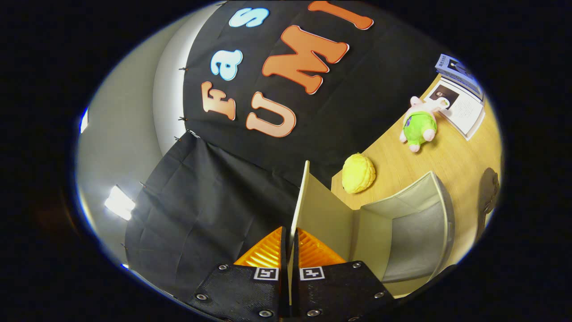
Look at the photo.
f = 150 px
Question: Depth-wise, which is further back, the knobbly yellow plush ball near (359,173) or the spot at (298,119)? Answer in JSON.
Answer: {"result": "spot at (298,119)"}

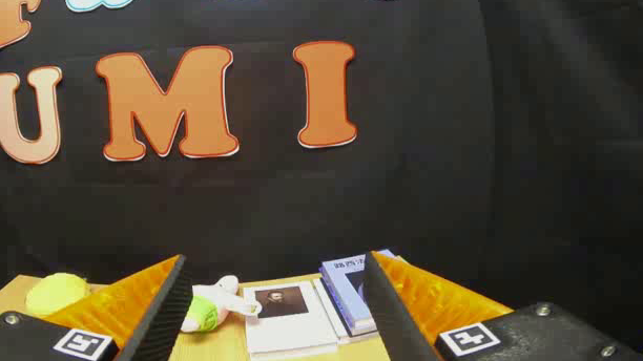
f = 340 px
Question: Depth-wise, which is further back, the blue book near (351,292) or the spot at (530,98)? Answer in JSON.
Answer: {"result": "spot at (530,98)"}

